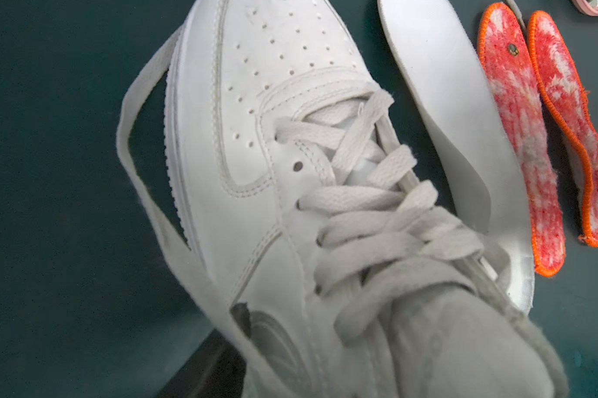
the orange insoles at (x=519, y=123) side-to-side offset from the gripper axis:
right: 152 mm
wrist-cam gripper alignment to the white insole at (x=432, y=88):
right: 61 mm, up: 40 mm
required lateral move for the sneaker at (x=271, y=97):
left
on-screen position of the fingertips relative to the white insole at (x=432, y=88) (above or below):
below
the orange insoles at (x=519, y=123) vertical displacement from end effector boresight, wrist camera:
up: 3 mm
